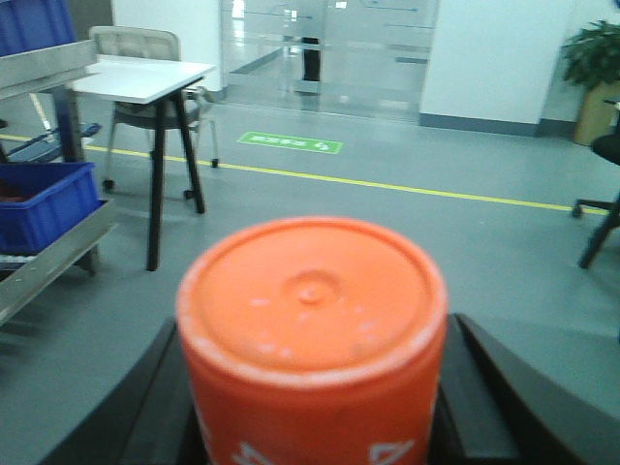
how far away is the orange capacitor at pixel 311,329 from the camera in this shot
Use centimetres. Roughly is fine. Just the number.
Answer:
7
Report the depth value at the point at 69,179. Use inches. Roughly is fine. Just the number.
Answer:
61
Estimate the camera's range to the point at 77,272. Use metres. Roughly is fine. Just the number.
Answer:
1.95
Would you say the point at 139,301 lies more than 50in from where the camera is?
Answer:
Yes.
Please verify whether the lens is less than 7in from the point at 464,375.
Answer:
Yes.
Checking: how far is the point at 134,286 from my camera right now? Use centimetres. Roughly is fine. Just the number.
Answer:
189
